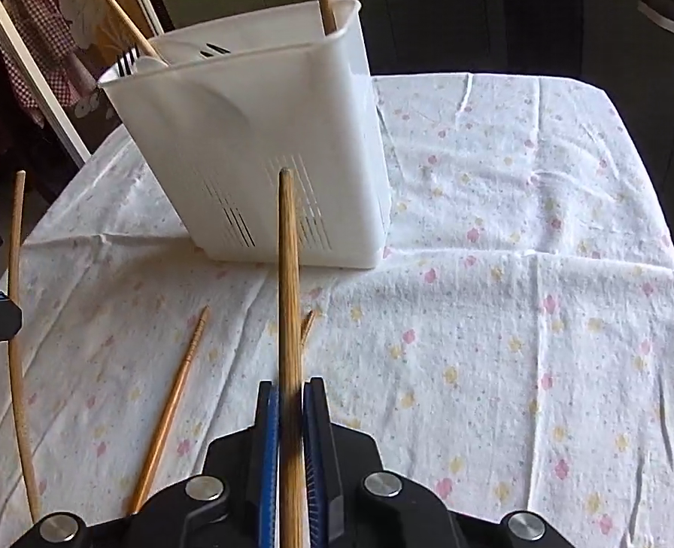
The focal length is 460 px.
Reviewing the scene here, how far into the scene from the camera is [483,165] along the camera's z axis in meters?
0.341

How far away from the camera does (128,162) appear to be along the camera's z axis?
1.553 ft

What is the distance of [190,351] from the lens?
0.923 feet

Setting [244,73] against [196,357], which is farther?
[196,357]

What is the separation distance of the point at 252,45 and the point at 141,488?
0.258 m

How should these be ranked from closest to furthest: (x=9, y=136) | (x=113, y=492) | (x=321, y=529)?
(x=321, y=529)
(x=113, y=492)
(x=9, y=136)

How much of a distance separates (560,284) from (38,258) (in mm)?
452

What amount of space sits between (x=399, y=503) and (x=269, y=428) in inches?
1.46

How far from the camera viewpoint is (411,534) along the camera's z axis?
0.066m

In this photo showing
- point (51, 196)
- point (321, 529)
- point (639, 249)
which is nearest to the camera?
point (321, 529)

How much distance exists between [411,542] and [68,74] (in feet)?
4.959

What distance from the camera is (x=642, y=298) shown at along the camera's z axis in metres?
0.243

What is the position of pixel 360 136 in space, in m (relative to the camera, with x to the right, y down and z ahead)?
(0.013, -0.068, 0.224)

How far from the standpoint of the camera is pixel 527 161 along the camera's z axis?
1.109 feet

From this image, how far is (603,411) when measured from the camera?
20.7cm

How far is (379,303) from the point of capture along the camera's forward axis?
0.279 metres

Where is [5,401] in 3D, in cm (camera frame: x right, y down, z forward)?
(-25.6, 10.0, 28.4)

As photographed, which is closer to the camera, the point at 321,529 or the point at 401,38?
the point at 321,529

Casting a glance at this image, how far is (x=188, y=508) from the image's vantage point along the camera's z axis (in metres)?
0.070

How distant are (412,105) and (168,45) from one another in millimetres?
245

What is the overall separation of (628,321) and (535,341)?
64 mm

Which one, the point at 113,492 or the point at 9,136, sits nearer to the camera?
the point at 113,492

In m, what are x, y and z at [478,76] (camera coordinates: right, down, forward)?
(0.152, -0.204, 0.438)
